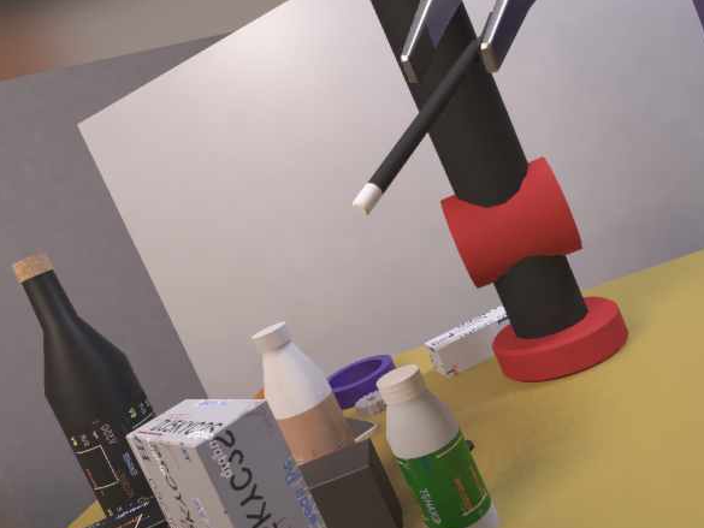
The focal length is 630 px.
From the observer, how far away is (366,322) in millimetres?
1067

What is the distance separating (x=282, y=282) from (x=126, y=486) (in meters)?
0.579

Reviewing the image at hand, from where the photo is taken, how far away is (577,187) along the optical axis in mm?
944

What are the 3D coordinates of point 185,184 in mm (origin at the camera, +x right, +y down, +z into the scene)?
(-291, -139, 1088)

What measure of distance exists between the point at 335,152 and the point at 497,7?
703 millimetres

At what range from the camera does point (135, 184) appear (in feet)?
3.644

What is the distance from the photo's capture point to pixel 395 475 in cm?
54.4

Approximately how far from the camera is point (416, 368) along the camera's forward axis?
1.350 feet

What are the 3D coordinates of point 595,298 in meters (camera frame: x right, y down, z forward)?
(0.248, 0.036, 0.656)

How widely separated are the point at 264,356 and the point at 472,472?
7.25 inches

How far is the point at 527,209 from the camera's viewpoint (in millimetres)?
581

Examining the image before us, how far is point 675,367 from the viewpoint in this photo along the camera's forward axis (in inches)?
20.60

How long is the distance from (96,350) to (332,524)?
0.840 ft

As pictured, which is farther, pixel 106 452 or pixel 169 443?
pixel 106 452

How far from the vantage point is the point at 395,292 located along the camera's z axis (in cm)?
104.3

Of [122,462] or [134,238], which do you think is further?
[134,238]
